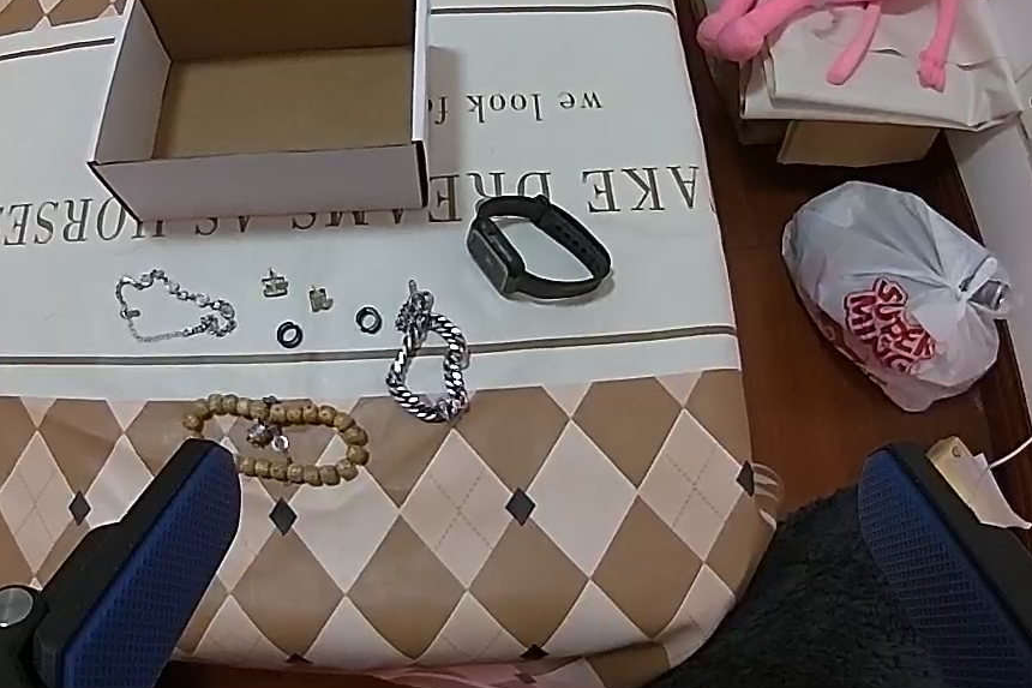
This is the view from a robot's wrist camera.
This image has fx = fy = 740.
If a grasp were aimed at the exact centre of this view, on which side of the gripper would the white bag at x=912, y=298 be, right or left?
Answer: Right.
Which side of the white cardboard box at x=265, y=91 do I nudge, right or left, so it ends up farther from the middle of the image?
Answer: Right.
